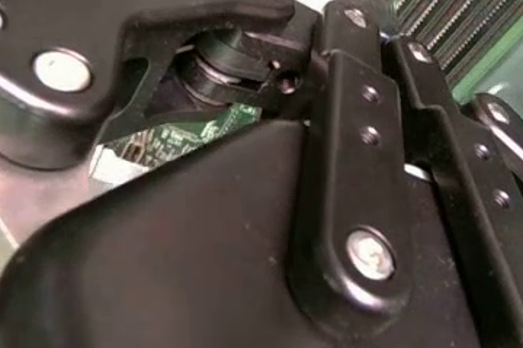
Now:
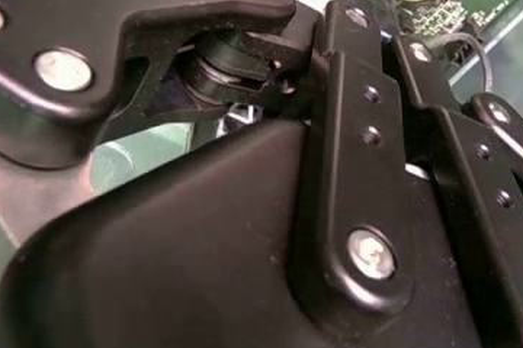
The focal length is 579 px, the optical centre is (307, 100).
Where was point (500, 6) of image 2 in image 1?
hidden
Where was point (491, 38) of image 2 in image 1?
hidden
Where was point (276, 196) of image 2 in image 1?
on the gripper
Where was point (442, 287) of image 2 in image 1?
on the gripper
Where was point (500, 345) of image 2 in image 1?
on the gripper
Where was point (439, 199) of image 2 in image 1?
on the gripper
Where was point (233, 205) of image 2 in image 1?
on the gripper
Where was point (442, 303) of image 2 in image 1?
on the gripper
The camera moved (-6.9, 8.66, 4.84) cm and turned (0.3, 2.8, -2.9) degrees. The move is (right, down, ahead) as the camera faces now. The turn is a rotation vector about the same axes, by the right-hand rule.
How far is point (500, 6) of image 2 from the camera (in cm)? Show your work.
Same point in image 1: hidden, so can't triangulate
Estimated depth ≈ 22.1 cm
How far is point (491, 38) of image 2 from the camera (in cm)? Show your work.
Same point in image 1: hidden, so can't triangulate
Estimated depth ≈ 22.3 cm
